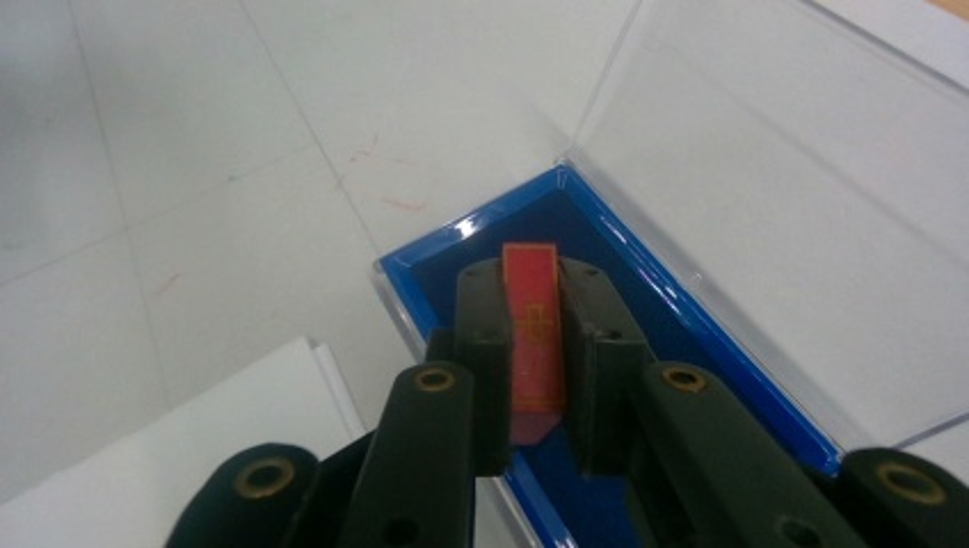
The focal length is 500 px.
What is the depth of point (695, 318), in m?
0.16
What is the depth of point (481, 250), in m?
0.18
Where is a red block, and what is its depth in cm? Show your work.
Location: (529, 259)
Edges: (529, 244), (540, 438)
Apparent size = sqrt((540 - 529)**2 + (438 - 244)**2) = 194 px
Physical size ~ 4.0 cm
Depth = focal length * physical size / apparent size = 500 * 4.0 / 194 = 10.3 cm
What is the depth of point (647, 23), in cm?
25.8
